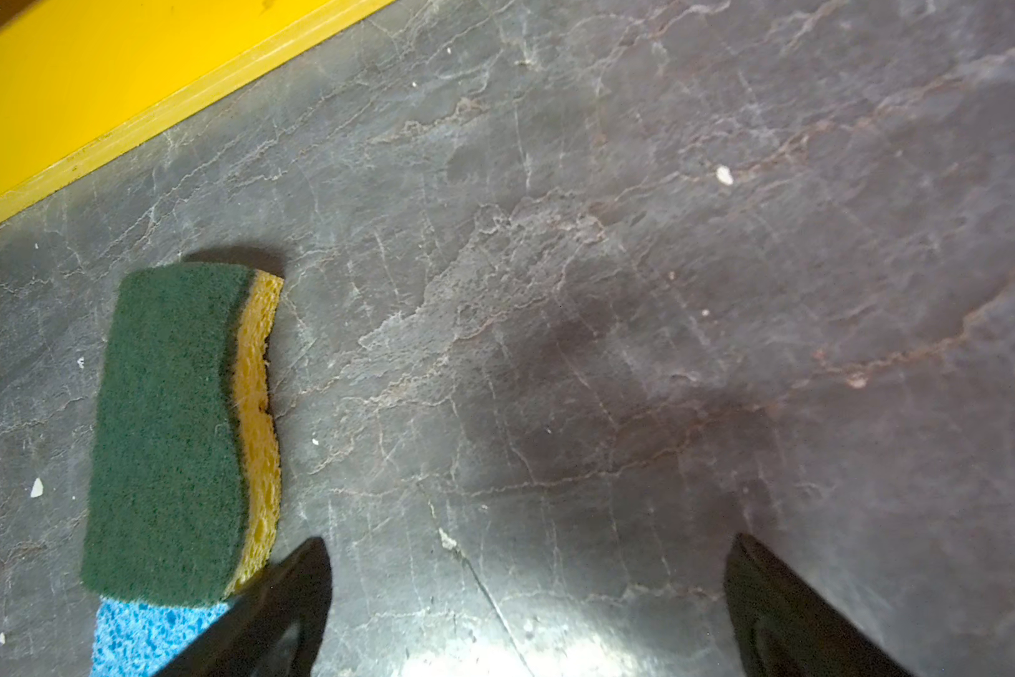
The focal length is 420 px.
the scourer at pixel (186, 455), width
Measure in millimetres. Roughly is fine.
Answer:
68
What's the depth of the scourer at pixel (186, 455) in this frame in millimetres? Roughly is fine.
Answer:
146
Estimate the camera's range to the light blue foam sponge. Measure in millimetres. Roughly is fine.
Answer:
150
